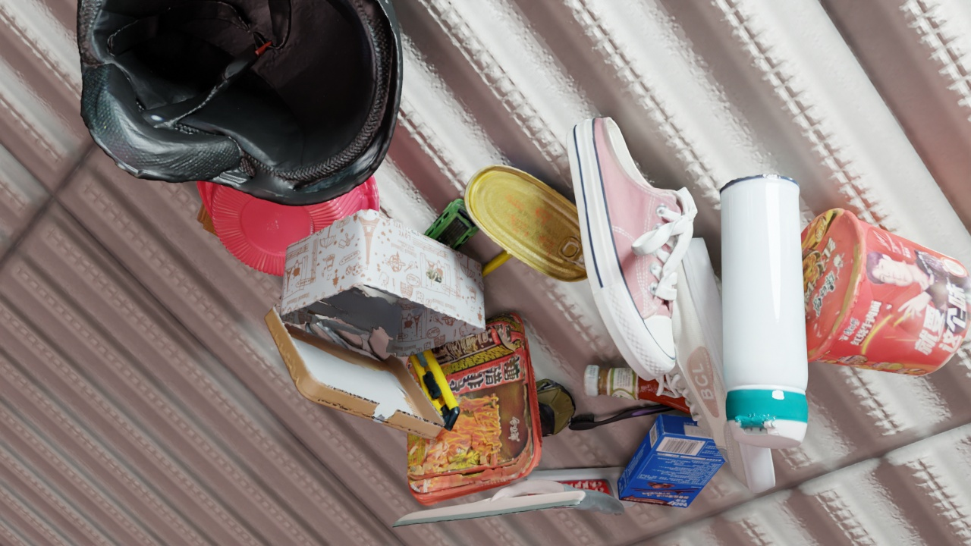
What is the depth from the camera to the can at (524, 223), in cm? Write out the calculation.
Edges: (465, 209), (576, 209)
True size across the line of sight ≈ 10.8 cm
Size in the image = 576 - 465 = 111 px
Focal length ≈ 700 px
Distance from the camera = focal length × true size / size in the image = 700 × 10.8 / 111 = 68.1 cm
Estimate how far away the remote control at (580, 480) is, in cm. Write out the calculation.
Edges: (527, 476), (617, 495)
True size across the line of sight ≈ 11.5 cm
Size in the image = √((617 - 527)² + (495 - 476)²) = 92 px
Distance from the camera = focal length × true size / size in the image = 700 × 11.5 / 92 = 87.5 cm
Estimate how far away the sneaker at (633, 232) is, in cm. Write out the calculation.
Edges: (609, 118), (651, 379)
True size across the line of sight ≈ 23.0 cm
Size in the image = √((651 - 609)² + (379 - 118)²) = 264 px
Distance from the camera = focal length × true size / size in the image = 700 × 23.0 / 264 = 61.0 cm
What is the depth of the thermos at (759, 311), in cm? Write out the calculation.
Edges: (762, 175), (766, 447)
True size across the line of sight ≈ 23.1 cm
Size in the image = √((766 - 762)² + (447 - 175)²) = 272 px
Distance from the camera = focal length × true size / size in the image = 700 × 23.1 / 272 = 59.4 cm
